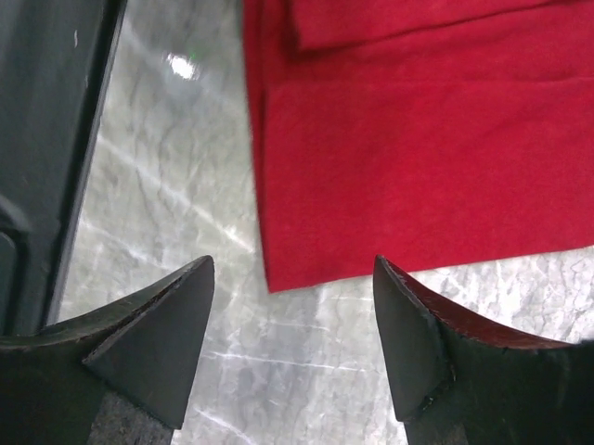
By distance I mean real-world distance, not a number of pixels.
Prompt: I want to know how far the point at [222, 82] is from the point at [306, 63].
Response: I'd say 0.042m.

Prompt: Which of the point at [222, 82] or the point at [512, 213] is the shorter distance from the camera?
Response: The point at [222, 82] is closer.

Prompt: Judging from the image, how far is the point at [406, 132] from the point at [271, 277]?
Response: ~0.103m

Prompt: Calculate the distance from the point at [512, 213] to the point at [536, 238].
Response: roughly 0.023m

